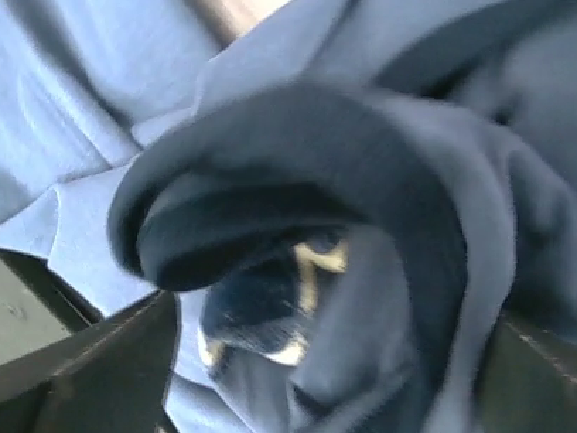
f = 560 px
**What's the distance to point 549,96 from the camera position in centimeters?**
13.2

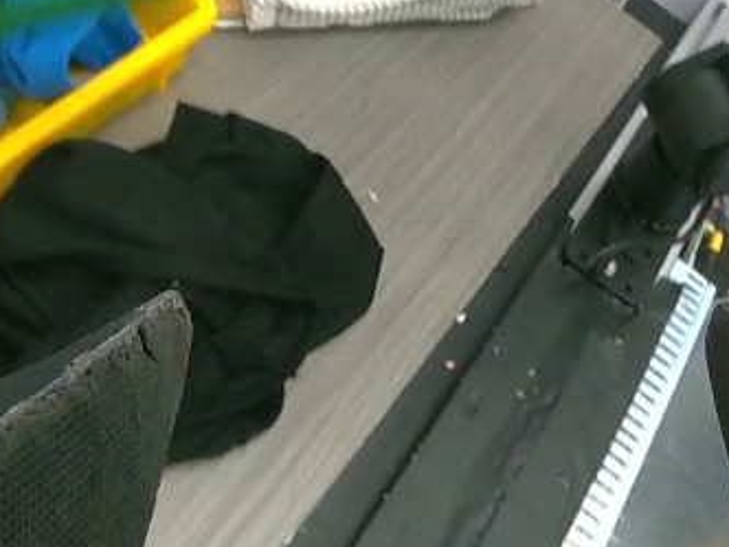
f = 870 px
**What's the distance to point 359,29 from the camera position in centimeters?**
67.1

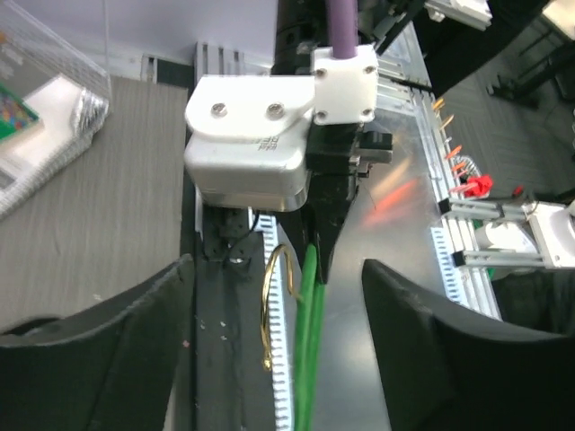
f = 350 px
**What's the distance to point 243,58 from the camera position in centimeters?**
68.2

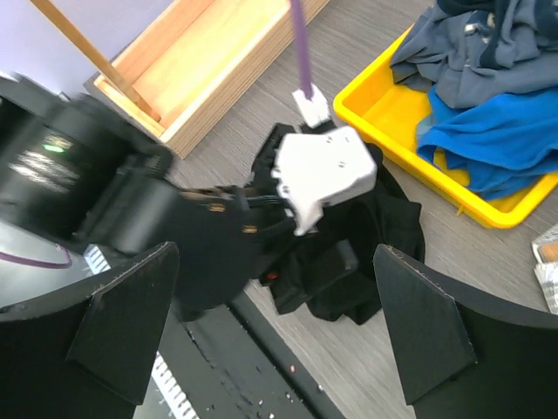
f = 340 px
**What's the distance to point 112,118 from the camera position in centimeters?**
20.3

